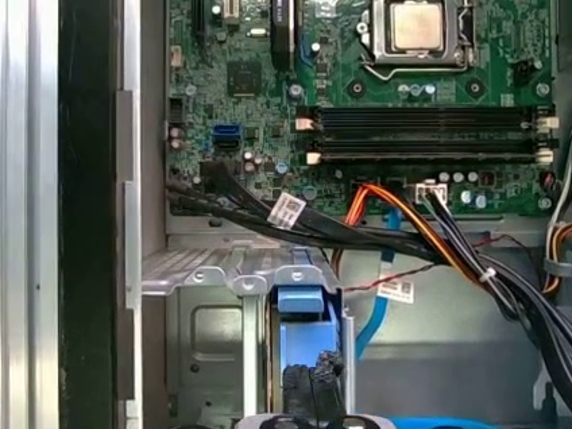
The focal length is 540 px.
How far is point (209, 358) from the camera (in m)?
0.349
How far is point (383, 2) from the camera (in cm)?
33.5
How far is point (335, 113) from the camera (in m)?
0.331
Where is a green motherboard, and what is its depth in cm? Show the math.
Location: (250, 77)
Endpoints: (169, 32), (552, 32)
Apparent span = 552 − 169 = 383 px
Real span ≈ 24.4 cm
Distance from the camera = focal length × real span ÷ apparent span = 540 × 24.4 ÷ 383 = 34.4 cm
